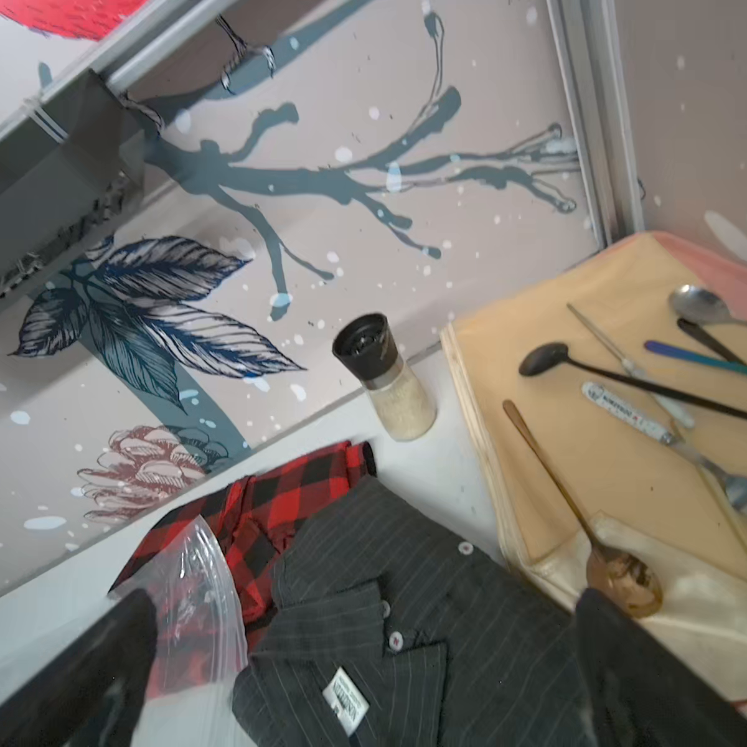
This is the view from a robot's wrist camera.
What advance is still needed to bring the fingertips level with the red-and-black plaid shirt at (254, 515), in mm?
about 301 mm
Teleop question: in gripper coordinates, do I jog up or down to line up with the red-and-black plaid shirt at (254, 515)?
down
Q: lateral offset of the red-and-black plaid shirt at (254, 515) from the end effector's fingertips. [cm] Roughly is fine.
left by 12 cm
